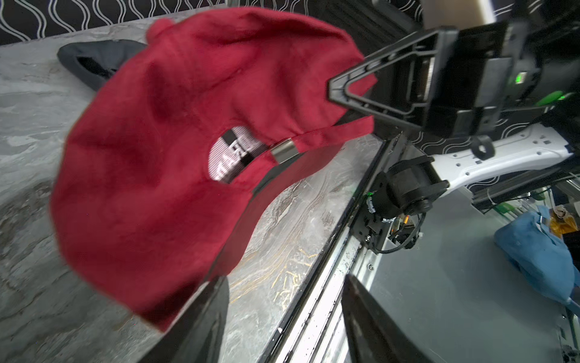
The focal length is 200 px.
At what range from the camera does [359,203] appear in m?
0.460

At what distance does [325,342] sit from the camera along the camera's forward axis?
1.023ft

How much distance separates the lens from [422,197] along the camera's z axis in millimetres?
340

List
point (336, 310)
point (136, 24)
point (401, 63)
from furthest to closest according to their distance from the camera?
point (136, 24) > point (336, 310) > point (401, 63)

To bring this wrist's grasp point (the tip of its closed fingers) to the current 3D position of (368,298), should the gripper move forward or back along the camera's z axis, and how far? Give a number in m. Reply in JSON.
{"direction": "back", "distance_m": 0.019}

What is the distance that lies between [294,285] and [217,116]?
0.294 meters

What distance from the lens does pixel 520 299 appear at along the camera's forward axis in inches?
18.05

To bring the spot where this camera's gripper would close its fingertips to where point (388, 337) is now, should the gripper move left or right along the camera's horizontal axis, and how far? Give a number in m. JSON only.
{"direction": "right", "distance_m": 0.030}

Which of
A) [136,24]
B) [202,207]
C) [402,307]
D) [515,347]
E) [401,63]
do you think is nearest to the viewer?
[202,207]

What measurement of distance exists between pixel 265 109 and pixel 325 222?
0.303 m

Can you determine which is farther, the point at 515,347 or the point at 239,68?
the point at 515,347

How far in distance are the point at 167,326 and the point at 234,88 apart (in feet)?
0.465

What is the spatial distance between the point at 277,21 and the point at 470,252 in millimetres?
632

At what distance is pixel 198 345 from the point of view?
2.71 inches

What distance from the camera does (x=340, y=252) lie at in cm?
39.1

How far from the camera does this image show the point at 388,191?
0.411 m

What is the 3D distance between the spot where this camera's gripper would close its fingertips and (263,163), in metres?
0.091

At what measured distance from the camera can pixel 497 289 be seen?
0.455 m

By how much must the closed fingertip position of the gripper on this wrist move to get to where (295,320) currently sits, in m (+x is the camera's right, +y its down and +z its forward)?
(0.016, 0.166, 0.220)

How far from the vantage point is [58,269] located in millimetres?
262

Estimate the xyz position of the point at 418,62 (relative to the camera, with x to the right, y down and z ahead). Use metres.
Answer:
(0.099, -0.076, 0.151)

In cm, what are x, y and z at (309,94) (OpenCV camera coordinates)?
(1.9, -5.6, 15.8)

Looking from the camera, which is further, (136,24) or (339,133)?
(136,24)

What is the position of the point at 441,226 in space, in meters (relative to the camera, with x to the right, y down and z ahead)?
(0.382, 0.125, 0.497)

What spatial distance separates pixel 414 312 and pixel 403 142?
1.432 feet

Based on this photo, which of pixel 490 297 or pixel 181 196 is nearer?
pixel 181 196

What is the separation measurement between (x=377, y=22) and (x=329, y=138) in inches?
17.28
